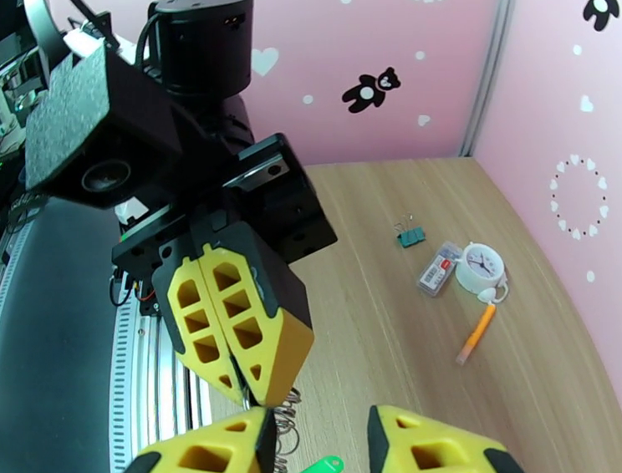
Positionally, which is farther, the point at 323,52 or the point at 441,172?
the point at 441,172

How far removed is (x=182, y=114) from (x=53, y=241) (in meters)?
0.735

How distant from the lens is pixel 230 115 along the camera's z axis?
0.190m

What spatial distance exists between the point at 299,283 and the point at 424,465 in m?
0.103

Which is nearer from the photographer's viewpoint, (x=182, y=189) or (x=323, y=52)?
(x=182, y=189)

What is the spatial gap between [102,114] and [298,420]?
45.1 centimetres

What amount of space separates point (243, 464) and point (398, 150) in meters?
0.937

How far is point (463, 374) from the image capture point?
1.546ft

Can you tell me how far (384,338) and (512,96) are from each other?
2.172 feet

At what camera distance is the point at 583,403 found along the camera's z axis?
0.407m

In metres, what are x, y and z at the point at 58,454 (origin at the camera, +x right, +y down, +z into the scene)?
(-0.391, 0.327, 0.334)

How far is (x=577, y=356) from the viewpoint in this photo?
0.473 meters

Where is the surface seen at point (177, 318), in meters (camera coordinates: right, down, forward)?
(-0.055, 0.033, 0.134)

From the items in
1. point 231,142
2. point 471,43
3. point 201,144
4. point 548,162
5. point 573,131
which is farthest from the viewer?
point 471,43

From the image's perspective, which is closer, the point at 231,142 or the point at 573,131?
the point at 231,142

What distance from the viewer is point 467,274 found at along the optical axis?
1.871ft

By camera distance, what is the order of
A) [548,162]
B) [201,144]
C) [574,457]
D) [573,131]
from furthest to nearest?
[548,162] → [573,131] → [574,457] → [201,144]

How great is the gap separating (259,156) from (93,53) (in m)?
0.089

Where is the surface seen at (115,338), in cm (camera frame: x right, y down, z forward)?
(-32.1, 16.4, 48.9)

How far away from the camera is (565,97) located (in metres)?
0.533

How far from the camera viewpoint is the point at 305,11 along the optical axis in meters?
0.612

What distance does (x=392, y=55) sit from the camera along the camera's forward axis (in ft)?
2.351

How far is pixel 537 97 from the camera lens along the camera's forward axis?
621 millimetres
